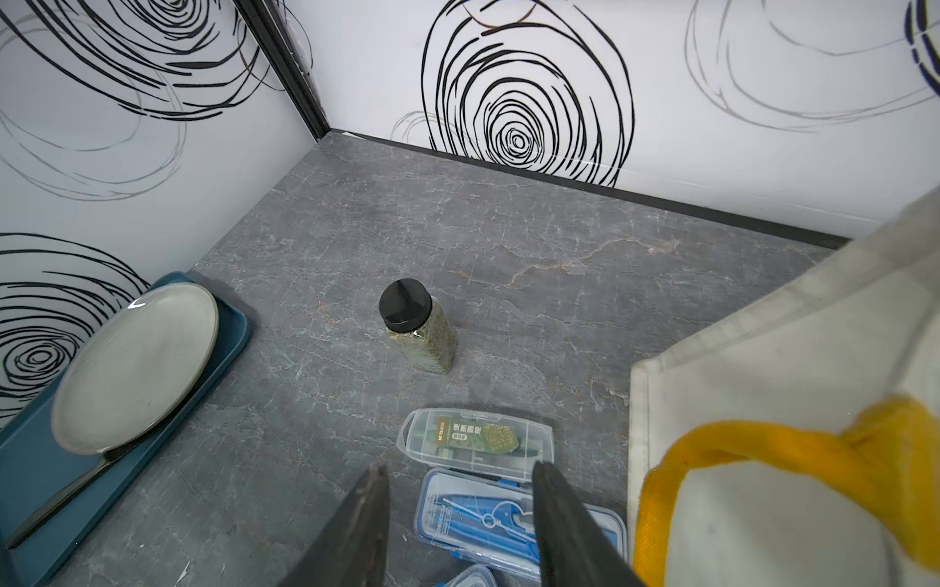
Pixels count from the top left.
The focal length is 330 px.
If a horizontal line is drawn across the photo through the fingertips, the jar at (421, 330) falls above it.
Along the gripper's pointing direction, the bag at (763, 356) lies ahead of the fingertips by 0.07 m.
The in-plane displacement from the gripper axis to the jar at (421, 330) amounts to 0.03 m left and 0.06 m down.
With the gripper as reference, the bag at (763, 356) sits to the right.
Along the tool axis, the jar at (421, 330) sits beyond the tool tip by 0.17 m.
